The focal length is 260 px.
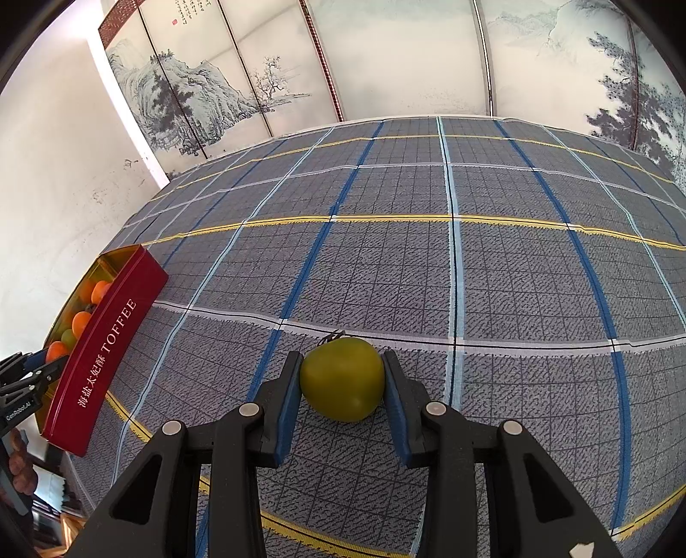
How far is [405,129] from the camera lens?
0.355m

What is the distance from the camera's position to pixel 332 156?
1.096 feet

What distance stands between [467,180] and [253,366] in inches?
9.57

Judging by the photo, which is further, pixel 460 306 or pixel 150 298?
pixel 150 298

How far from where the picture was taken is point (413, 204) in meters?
0.210

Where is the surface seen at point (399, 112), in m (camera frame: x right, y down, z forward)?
(0.185, -0.559, 0.679)

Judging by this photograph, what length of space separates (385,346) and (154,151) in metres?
1.969

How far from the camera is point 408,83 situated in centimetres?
59.1

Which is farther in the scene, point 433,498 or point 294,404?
point 294,404

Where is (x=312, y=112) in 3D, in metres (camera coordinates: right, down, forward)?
(-0.106, -0.662, 0.815)

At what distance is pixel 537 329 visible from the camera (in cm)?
11.3

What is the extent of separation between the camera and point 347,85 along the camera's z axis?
0.651 meters

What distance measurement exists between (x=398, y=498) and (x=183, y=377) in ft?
0.500

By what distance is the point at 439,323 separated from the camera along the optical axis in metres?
0.134

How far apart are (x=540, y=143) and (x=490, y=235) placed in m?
0.269

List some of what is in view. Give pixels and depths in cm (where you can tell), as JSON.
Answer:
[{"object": "green fruit", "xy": [342, 380], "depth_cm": 9.6}, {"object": "tin", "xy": [103, 348]}, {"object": "plaid tablecloth", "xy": [429, 266], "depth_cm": 16.2}]

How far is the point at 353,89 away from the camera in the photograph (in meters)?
0.657

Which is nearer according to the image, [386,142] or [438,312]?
[438,312]
